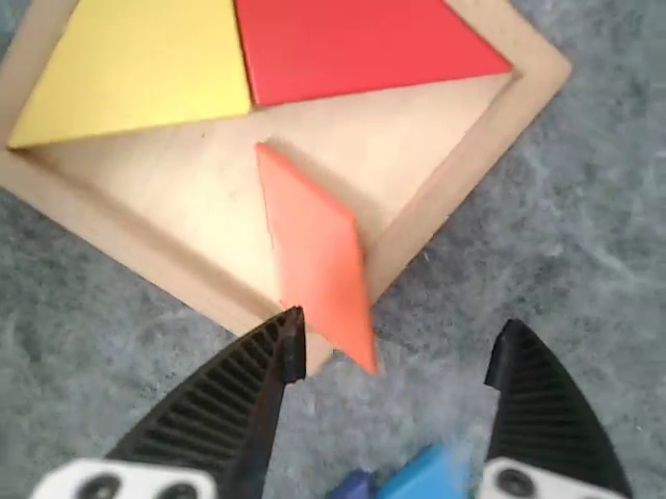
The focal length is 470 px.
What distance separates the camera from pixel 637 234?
0.493 ft

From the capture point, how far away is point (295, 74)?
0.13 meters

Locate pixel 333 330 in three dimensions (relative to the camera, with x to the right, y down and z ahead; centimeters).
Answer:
(-0.3, 2.4, 14.3)

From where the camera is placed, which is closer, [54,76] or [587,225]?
[54,76]

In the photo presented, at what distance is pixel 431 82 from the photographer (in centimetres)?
12.9

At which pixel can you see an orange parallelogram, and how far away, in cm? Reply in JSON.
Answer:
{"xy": [317, 255], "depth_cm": 13.8}

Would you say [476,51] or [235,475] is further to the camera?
[476,51]

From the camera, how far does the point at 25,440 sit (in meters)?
0.17

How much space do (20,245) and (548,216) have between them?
0.17 m

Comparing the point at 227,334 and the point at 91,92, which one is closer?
the point at 91,92

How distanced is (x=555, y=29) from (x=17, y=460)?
235 millimetres

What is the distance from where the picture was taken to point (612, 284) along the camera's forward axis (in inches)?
6.13

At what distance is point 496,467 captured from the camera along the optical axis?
0.245 ft

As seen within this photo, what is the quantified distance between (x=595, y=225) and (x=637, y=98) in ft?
0.13

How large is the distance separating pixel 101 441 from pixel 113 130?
4.56 inches

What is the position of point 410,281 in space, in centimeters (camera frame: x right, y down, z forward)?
(2.2, 1.0, 15.4)

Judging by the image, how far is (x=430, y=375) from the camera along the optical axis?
16.7 centimetres

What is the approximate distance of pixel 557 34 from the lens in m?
0.13
